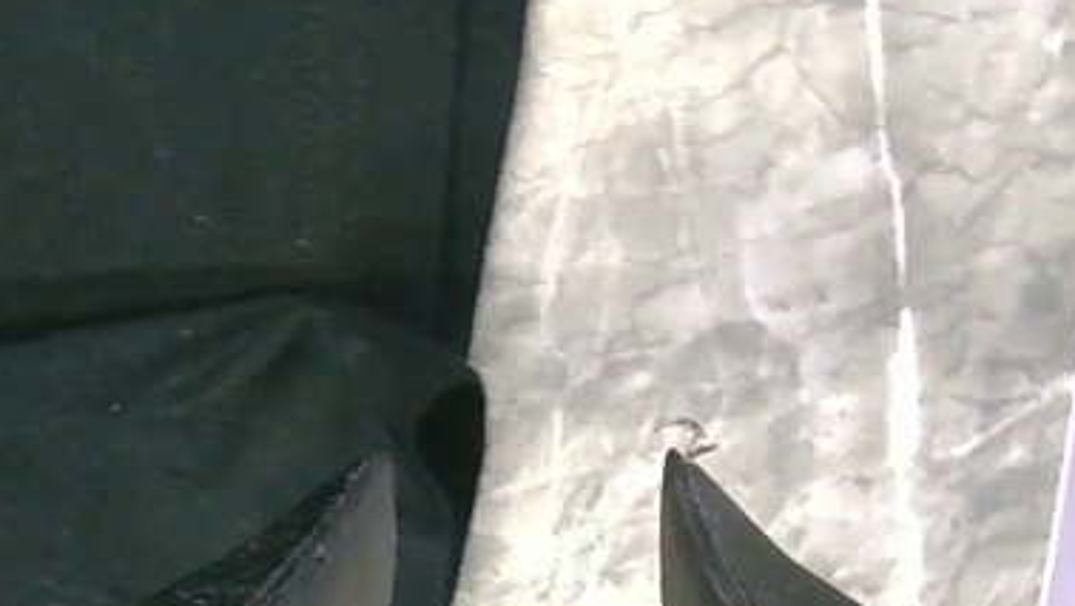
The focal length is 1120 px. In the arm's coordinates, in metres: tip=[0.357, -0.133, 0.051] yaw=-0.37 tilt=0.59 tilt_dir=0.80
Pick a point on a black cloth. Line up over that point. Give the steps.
Black cloth: at (81, 9)
Spot straight below the gripper: (474, 383)
Error right in the picture ≈ -0.051 m
Error up in the picture ≈ 0.061 m
Picture right, in the arm's axes = (cos(yaw), sin(yaw)) = (cos(-0.37), sin(-0.37)) = (0.932, -0.362)
Picture up, in the arm's axes = (-sin(yaw), cos(yaw)) = (0.362, 0.932)
Move = error right · picture right + error up · picture up = -0.051 · (0.932, -0.362) + 0.061 · (0.362, 0.932) = (-0.025, 0.075) m
Target = tip + move = (0.357, -0.133) + (-0.025, 0.075) = (0.332, -0.058) m
Distance to move = √((-0.025)² + 0.075²) = 0.079 m
Already lined up (within 0.02 m)? 0.079 ≥ 0.02, so no
